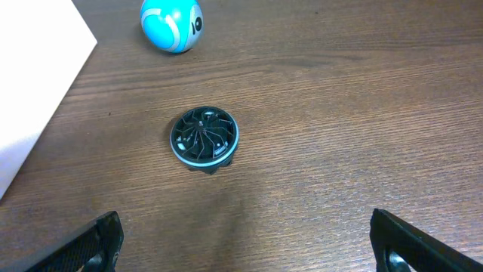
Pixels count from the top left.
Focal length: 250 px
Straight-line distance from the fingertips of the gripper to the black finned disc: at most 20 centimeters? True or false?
true
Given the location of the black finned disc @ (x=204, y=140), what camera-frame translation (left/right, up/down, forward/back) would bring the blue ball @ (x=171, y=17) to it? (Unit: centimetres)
right: 3.4 centimeters, down: 10.9 centimeters and back: 3.4 centimeters
